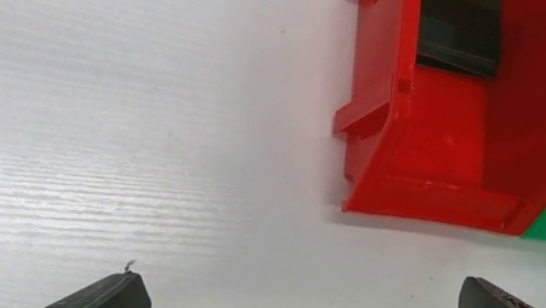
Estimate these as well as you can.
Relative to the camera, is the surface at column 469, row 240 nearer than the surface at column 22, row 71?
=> No.
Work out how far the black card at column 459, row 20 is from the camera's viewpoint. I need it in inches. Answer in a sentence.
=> The estimated depth of the black card at column 459, row 20 from the camera is 14.4 inches.
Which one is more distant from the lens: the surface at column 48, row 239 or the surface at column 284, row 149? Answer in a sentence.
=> From the camera's viewpoint, the farther of the surface at column 48, row 239 and the surface at column 284, row 149 is the surface at column 284, row 149.
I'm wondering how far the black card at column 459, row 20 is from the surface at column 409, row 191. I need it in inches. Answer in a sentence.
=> The distance of the surface at column 409, row 191 from the black card at column 459, row 20 is about 5.2 inches.
